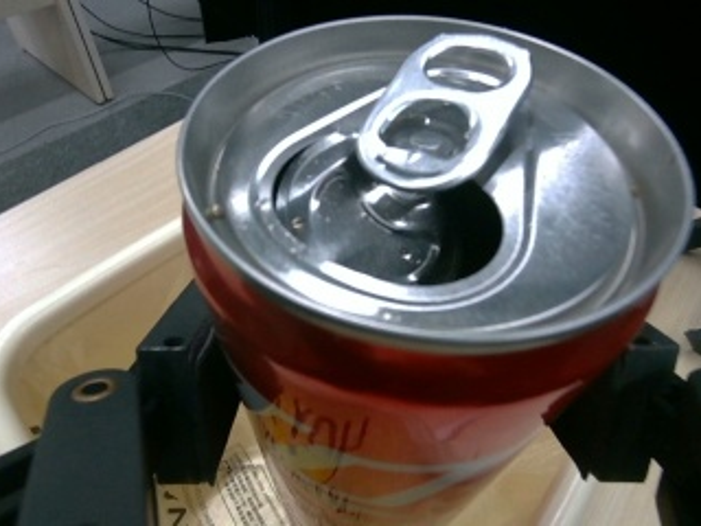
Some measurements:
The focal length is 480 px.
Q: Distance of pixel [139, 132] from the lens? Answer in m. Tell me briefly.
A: I'd say 1.48 m.
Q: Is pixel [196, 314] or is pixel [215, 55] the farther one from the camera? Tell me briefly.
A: That would be pixel [215, 55].
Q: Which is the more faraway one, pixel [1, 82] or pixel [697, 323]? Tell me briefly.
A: Pixel [1, 82], I'd say.
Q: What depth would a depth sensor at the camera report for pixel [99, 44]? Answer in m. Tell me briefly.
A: The camera is 1.81 m from pixel [99, 44].
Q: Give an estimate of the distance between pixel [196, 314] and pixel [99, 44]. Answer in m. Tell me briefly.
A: Just about 2.14 m.
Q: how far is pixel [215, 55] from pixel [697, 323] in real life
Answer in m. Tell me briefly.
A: They're about 1.83 m apart.
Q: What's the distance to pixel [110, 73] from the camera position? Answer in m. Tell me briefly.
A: 1.69 m from the camera.
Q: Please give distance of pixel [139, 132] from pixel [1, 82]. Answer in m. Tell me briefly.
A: Approximately 0.61 m.
